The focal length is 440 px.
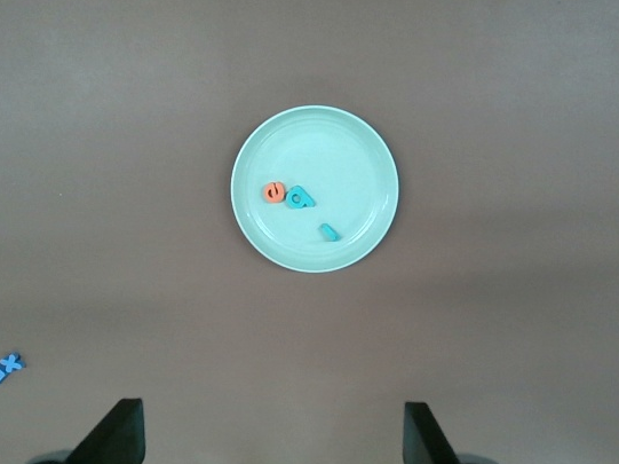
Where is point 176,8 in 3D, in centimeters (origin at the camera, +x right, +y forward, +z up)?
(-15.0, 50.5, 25.1)

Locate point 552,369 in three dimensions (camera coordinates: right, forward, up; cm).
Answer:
(33.8, 60.6, -19.1)

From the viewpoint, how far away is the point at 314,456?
643 mm

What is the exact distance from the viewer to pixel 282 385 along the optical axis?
615 millimetres

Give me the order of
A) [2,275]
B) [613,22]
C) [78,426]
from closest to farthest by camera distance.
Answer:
[613,22] < [2,275] < [78,426]

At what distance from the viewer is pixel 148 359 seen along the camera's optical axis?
60.8 cm

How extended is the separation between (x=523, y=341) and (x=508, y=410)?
109mm

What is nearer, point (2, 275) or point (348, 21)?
point (348, 21)

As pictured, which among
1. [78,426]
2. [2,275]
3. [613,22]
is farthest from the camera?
[78,426]

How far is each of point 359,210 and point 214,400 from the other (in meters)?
0.340

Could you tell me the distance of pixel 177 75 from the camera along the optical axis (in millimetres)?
522

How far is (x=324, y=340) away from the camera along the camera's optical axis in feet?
1.964

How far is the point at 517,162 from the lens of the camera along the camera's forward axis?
542 millimetres

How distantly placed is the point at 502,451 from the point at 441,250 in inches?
13.04

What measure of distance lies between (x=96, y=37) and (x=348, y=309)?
448 millimetres

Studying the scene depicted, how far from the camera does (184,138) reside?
0.538 metres

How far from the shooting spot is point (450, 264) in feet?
1.878

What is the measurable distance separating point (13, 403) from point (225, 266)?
38.6cm

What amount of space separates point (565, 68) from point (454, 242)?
236 millimetres

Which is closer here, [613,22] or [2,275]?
[613,22]

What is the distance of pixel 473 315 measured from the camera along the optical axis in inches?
23.18

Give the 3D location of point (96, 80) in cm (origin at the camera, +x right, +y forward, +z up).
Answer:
(-25.0, 52.3, 17.7)

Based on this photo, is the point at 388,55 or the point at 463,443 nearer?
the point at 388,55
